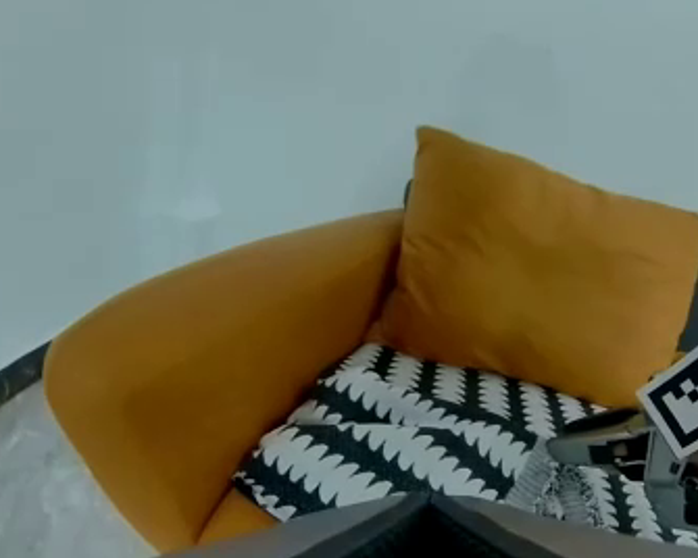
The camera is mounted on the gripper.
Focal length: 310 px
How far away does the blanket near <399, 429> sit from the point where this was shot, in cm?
27.3 centimetres.

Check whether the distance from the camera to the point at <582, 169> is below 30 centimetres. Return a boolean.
False

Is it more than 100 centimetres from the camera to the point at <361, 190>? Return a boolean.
False

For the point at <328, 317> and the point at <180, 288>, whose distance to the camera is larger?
The point at <328, 317>.

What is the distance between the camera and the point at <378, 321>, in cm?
50.2 centimetres.

